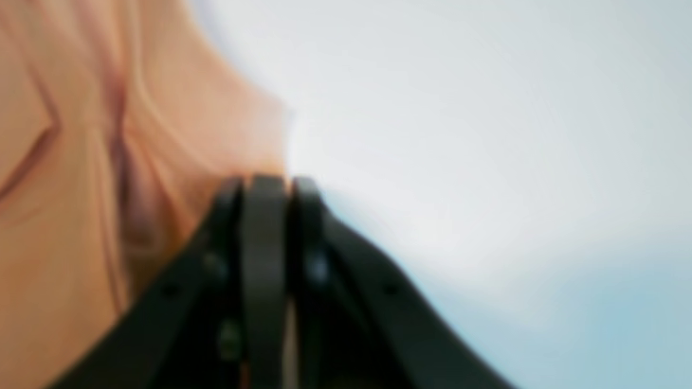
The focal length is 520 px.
Is distance camera to the spot at pixel (563,205) smaller than 190mm? Reply YES or NO.
YES.
In this image, is the spot at pixel (380,82) over 300mm away from the camera? Reply YES or NO.
NO.
Quick one: the spot at pixel (282,210) or the spot at pixel (40,17), which is farther out from the camera?
The spot at pixel (40,17) is deeper.
depth from camera for the spot at pixel (611,141)
126mm or so.
dist the spot at pixel (563,205) to the spot at pixel (279,238)?
It's about 69mm.
